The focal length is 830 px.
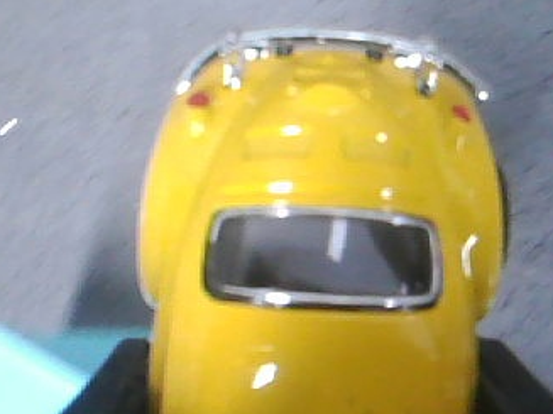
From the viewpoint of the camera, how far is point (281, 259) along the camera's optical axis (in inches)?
3.46

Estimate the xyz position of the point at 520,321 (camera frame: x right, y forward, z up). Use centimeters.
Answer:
(8.9, 30.3, -4.2)

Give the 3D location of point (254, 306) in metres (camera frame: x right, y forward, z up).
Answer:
(-0.002, 0.086, -0.010)

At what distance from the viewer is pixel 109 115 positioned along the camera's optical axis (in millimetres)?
401

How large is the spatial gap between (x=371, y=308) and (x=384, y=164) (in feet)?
0.05

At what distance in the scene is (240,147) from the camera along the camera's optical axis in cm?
9.3

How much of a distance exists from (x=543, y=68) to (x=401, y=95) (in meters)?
0.22

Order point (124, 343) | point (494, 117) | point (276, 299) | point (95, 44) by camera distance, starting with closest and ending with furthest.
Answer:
point (276, 299)
point (124, 343)
point (494, 117)
point (95, 44)

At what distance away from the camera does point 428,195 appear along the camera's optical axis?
0.300 feet

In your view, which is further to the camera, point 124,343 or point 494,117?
point 494,117

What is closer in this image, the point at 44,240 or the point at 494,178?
the point at 494,178

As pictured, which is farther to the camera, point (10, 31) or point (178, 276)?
point (10, 31)

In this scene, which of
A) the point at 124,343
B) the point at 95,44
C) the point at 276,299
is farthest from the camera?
the point at 95,44

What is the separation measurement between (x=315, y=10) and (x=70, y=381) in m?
0.18

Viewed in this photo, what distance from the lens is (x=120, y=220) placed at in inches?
15.52

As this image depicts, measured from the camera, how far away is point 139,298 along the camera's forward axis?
1.262 feet

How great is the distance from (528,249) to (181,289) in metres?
0.24

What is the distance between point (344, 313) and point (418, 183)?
1.7 centimetres

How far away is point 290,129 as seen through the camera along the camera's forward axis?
93mm

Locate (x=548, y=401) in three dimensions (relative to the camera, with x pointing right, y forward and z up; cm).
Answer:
(3.1, 9.5, -2.2)

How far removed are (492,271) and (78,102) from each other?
0.34 m

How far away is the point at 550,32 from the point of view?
0.30m

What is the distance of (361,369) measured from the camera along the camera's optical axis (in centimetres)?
8.5
